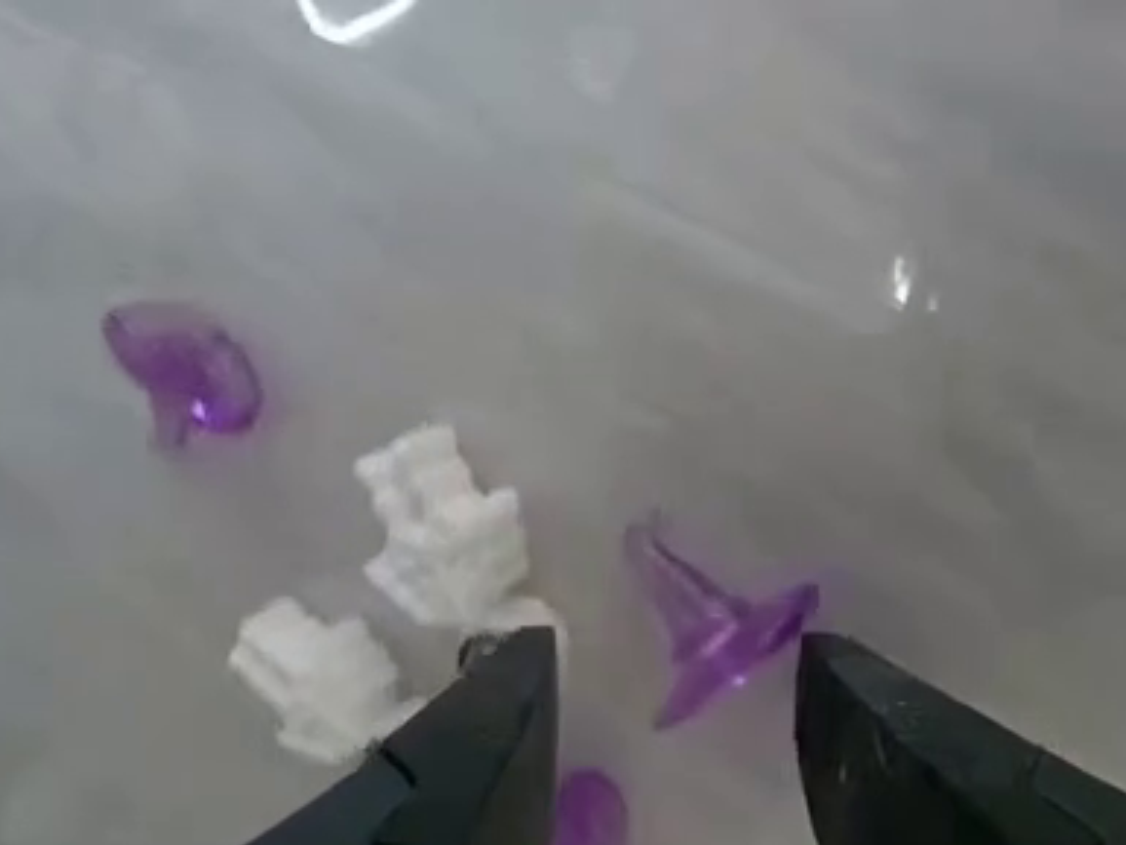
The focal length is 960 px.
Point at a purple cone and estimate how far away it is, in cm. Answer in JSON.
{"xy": [726, 630], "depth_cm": 11.2}
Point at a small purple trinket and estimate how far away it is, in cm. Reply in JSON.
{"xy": [176, 349], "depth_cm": 13.3}
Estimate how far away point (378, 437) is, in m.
0.123
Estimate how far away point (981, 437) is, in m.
0.094
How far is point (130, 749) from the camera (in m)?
0.164
